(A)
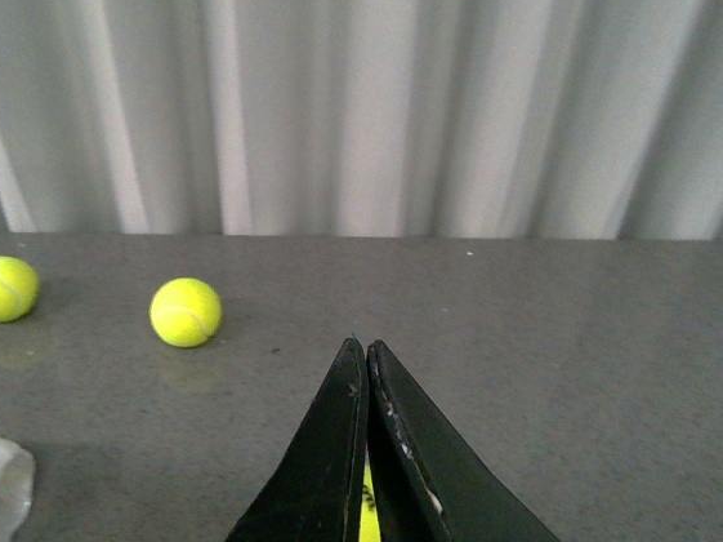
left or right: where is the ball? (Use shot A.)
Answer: Left.
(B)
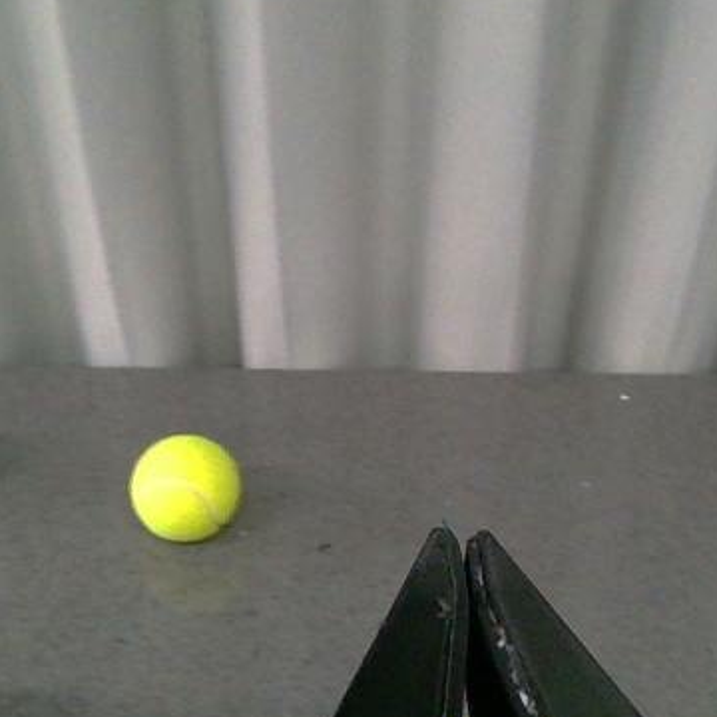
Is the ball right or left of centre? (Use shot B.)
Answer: Left.
